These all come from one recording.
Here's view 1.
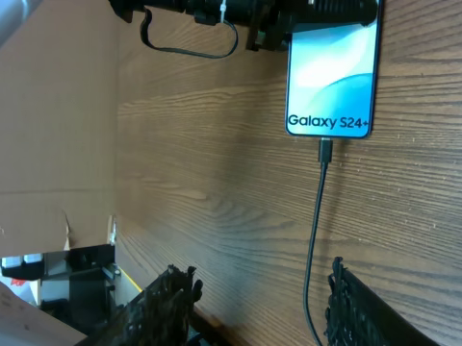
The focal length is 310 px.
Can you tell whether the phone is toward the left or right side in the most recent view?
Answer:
Right
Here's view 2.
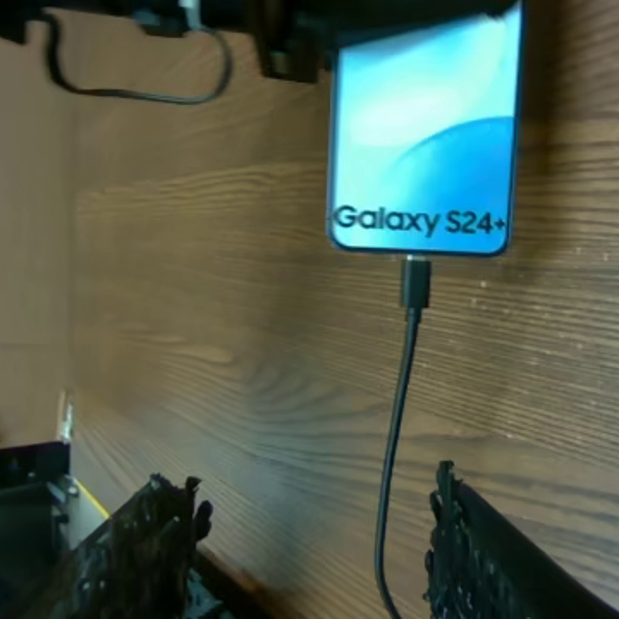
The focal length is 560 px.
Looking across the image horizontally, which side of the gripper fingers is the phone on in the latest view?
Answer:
Right
